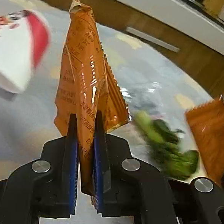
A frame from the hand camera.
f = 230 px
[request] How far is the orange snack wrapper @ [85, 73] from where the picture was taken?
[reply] It's 10.9 cm away.
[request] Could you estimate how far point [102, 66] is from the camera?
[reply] Point [102, 66] sits about 11.6 cm away.
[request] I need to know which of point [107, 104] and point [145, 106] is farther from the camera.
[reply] Point [145, 106] is farther.
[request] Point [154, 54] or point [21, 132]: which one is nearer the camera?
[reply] The closer one is point [21, 132].
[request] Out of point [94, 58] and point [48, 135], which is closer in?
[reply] Point [94, 58] is closest.
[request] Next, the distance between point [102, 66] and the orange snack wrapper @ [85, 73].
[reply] I get 1.1 cm.
